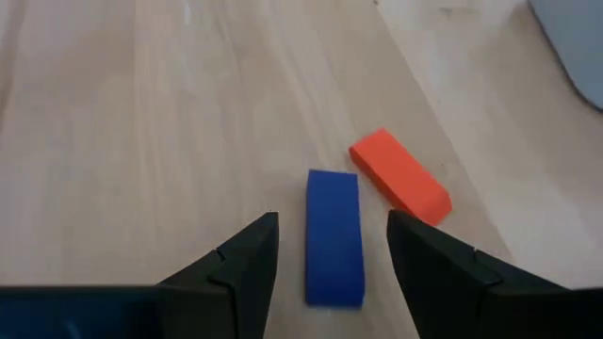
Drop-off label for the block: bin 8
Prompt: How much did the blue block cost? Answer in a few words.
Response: Can't tell from the photo.

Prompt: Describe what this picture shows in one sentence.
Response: A blue block and an orange-red block lie on a wooden surface, with two black gripper fingers on either side of the blue one and part of a grey object in the top right corner.

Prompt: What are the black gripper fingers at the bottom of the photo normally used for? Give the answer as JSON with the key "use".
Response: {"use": "gripping and picking up objects"}

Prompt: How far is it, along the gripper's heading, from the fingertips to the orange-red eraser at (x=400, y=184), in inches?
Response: About 0.8 inches.

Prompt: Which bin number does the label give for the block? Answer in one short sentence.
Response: The label says bin 8.

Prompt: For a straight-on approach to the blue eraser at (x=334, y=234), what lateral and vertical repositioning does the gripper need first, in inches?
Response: Right 0.0 inches, down 0.2 inches.

